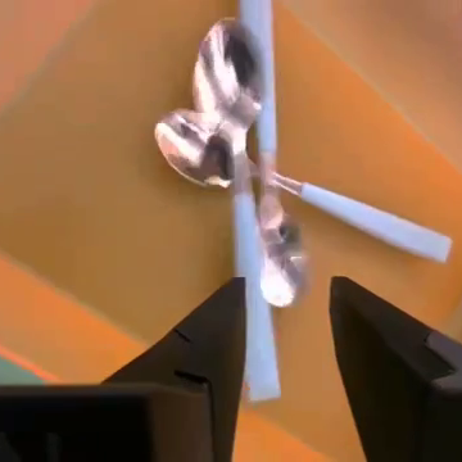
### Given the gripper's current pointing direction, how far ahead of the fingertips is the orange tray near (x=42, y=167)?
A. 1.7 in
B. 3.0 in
B

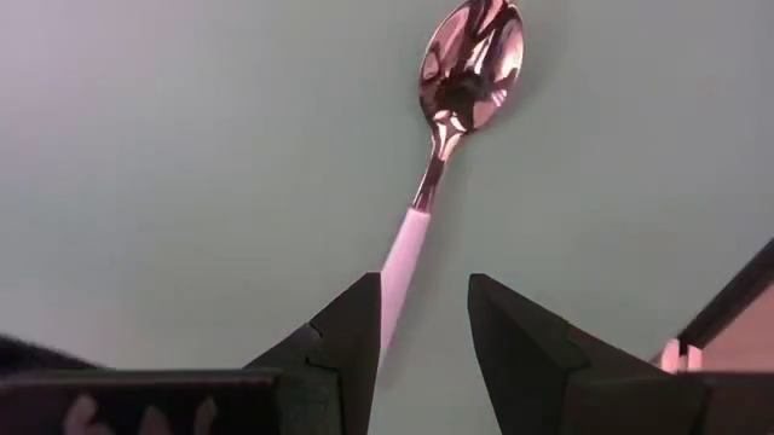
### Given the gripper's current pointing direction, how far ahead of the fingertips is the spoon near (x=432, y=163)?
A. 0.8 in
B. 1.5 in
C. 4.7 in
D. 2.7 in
B

